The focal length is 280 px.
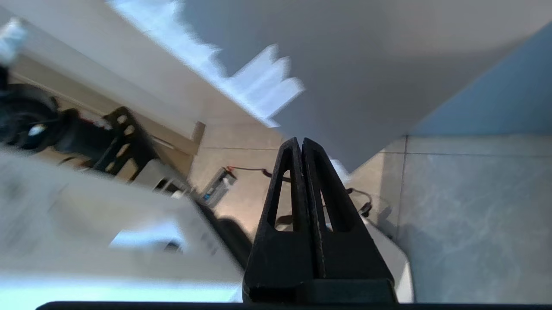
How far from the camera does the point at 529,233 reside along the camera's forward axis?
87.3 centimetres

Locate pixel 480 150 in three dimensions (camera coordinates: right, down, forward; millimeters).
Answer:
(752, -16, 1017)

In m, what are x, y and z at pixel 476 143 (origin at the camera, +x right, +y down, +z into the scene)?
(0.738, -0.041, 1.018)

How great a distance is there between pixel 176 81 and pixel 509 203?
1.365 metres

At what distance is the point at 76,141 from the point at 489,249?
1201 mm

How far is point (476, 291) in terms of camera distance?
932 millimetres

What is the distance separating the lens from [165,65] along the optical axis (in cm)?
114.0

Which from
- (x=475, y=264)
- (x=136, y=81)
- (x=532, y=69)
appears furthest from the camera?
(x=136, y=81)

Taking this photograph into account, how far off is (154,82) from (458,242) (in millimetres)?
1414

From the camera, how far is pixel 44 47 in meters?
1.136

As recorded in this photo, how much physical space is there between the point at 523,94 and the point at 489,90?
0.084 m

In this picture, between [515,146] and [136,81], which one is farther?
[136,81]

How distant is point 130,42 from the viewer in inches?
40.57

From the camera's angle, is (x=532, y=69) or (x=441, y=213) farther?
(x=441, y=213)

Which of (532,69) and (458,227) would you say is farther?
(458,227)

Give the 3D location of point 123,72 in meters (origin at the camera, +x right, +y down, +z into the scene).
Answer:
(-0.693, -0.380, 1.288)

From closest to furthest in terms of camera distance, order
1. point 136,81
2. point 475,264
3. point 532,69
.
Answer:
point 532,69
point 475,264
point 136,81

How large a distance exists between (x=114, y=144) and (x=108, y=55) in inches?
31.10

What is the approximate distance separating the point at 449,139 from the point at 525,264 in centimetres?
45.8

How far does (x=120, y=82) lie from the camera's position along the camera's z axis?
1.380 meters

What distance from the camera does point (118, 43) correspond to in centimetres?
104.8

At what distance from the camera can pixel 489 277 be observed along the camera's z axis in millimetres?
915

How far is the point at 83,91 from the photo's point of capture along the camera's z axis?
134.5 centimetres
